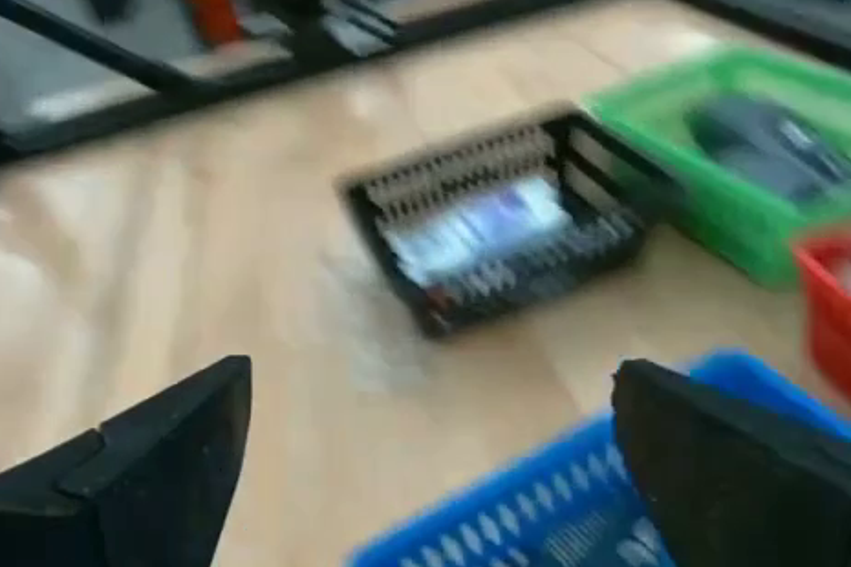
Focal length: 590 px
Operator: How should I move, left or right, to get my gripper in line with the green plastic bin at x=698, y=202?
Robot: Right.
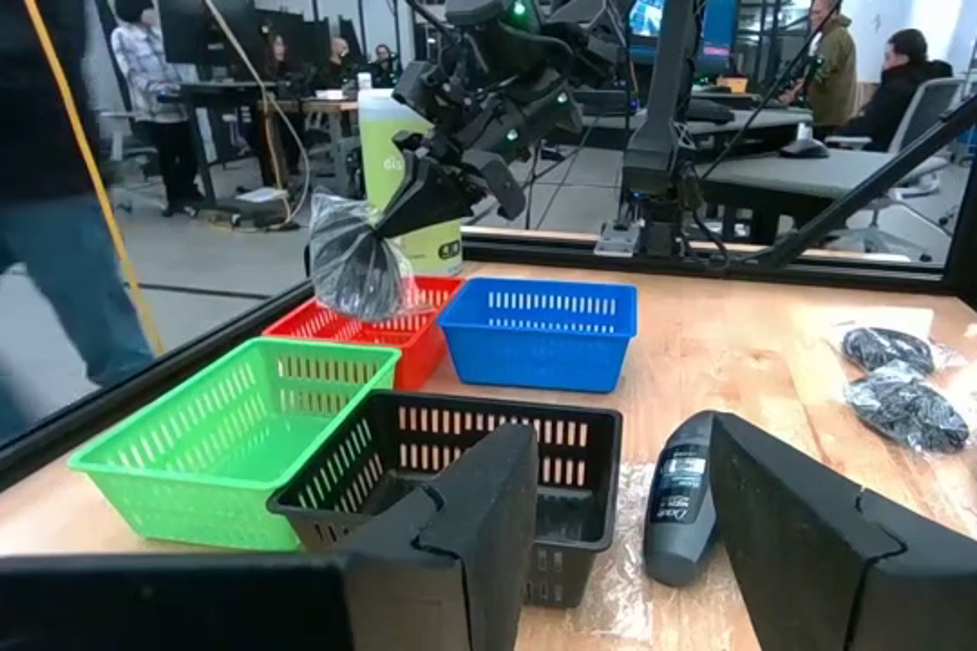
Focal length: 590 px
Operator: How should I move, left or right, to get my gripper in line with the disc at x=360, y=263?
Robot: Left.
